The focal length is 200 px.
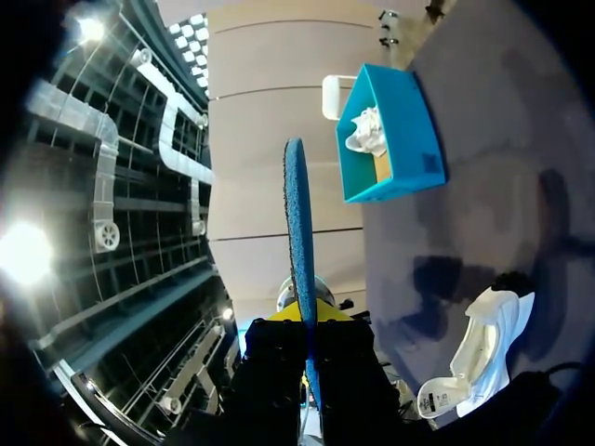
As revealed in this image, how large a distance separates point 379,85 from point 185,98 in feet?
21.528

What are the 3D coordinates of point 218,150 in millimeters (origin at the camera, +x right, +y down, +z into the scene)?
(-899, -759, 1660)

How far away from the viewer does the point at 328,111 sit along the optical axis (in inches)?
60.31

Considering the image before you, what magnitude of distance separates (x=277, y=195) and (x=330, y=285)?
105.9cm

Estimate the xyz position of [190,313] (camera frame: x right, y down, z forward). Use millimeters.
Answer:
(-3670, 2592, 4724)

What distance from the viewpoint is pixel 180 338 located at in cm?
400.1

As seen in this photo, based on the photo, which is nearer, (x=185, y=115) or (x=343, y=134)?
(x=343, y=134)

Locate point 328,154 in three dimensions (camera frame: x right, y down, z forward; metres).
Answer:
(0.174, -0.721, 1.813)

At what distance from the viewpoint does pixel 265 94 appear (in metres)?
1.511

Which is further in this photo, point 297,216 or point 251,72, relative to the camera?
point 251,72

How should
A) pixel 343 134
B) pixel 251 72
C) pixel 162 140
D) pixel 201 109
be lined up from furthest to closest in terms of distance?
1. pixel 201 109
2. pixel 162 140
3. pixel 251 72
4. pixel 343 134

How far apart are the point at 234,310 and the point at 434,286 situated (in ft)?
6.915

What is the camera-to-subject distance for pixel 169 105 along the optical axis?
3.406m

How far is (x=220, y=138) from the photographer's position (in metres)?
1.619

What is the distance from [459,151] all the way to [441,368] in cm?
50.4

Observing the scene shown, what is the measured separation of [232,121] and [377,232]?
65.91 inches

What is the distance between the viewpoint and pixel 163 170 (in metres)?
4.015

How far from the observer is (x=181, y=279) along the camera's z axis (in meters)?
4.820

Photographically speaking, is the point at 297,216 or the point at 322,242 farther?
the point at 322,242

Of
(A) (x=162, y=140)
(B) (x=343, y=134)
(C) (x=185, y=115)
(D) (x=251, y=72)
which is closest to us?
(B) (x=343, y=134)

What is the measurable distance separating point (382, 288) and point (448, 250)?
0.433 metres

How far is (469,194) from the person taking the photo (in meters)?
0.272

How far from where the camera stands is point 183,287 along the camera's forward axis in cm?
469.2
